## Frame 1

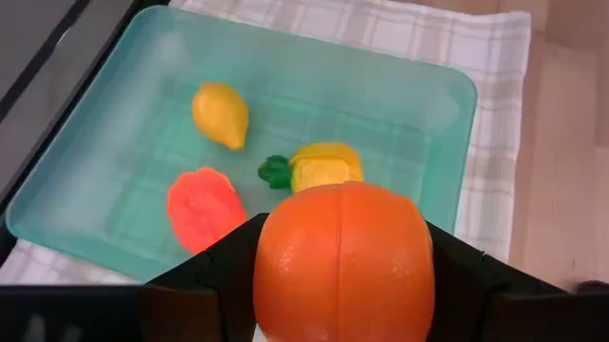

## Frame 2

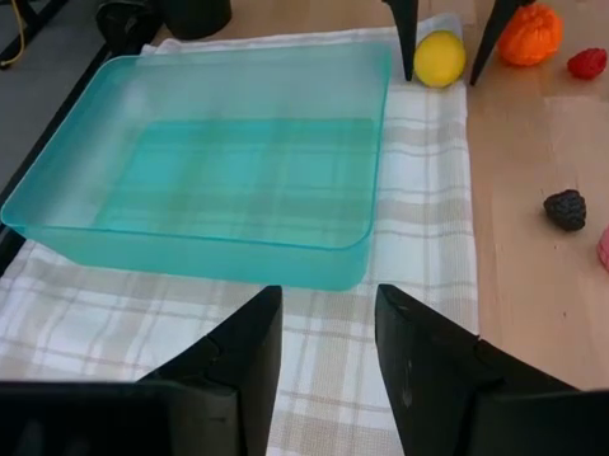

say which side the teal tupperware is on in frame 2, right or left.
left

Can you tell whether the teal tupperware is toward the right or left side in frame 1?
right

